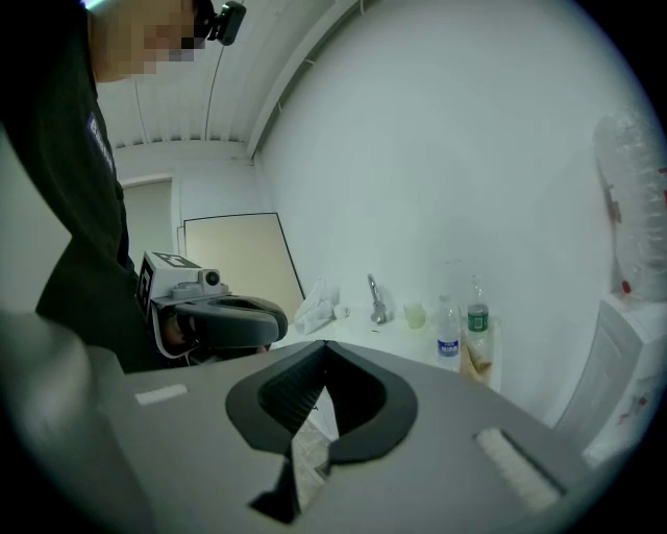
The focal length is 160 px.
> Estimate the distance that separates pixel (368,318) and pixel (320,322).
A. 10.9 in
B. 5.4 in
A.
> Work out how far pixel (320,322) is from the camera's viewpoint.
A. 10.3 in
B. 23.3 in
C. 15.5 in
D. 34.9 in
D.
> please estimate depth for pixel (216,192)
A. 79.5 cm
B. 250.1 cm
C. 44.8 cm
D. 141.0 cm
D.
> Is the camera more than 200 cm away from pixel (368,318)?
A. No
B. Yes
A.
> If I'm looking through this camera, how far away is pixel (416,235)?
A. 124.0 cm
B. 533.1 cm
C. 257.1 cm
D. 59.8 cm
D.
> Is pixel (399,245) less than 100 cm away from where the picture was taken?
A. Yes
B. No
A.
